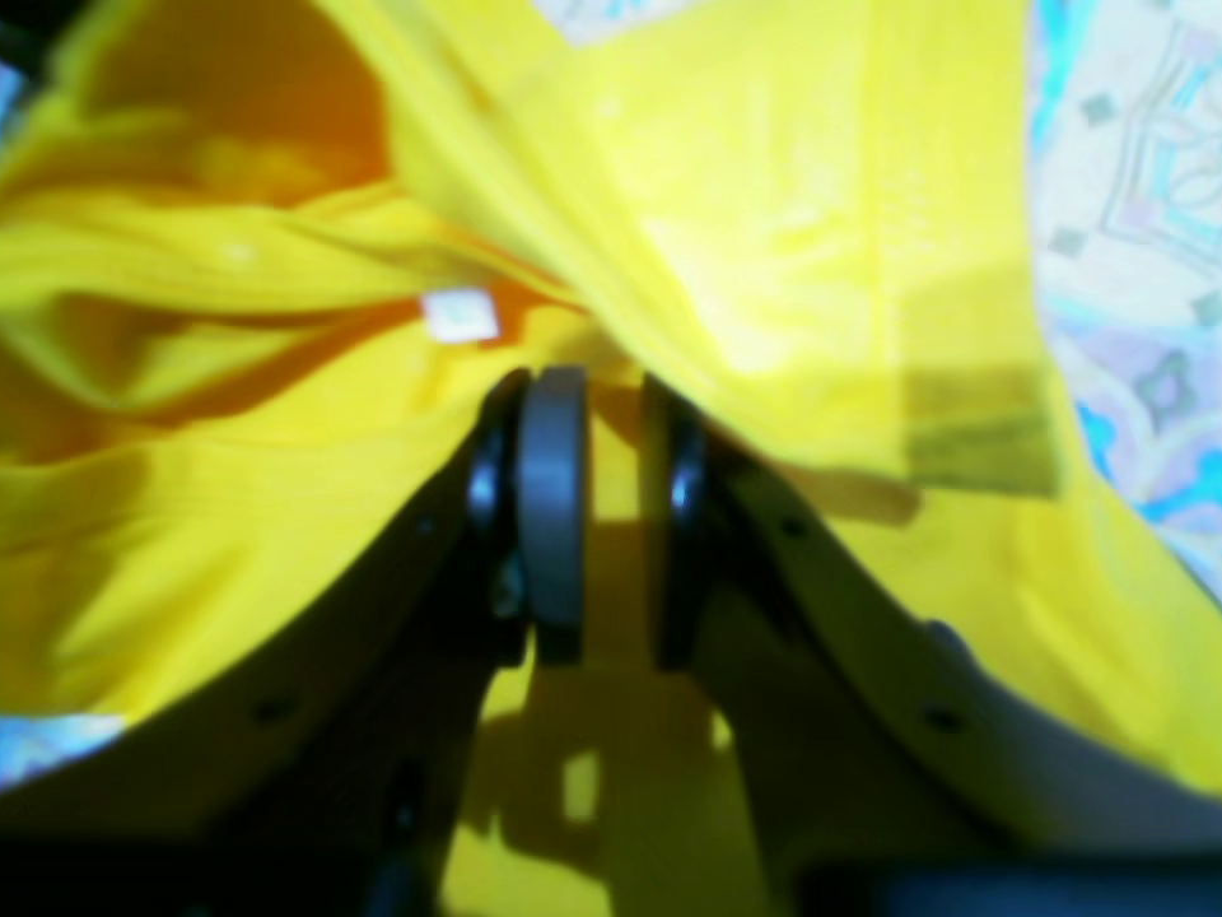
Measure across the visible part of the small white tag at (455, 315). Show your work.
Actual size ≈ 1.5 cm
Endpoints: (425, 318), (495, 312)
Size in the image = √((495 - 425)² + (318 - 312)²) = 70 px
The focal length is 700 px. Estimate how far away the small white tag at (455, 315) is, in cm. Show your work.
Distance from the camera = focal length · actual size / size in the image = 700 · 1.5 / 70 = 15.0 cm
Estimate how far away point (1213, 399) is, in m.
0.147
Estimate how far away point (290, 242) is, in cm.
14.3
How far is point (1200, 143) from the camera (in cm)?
15.1
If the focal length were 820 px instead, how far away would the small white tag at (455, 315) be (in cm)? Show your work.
Distance from the camera = focal length · actual size / size in the image = 820 · 1.5 / 70 = 17.6 cm
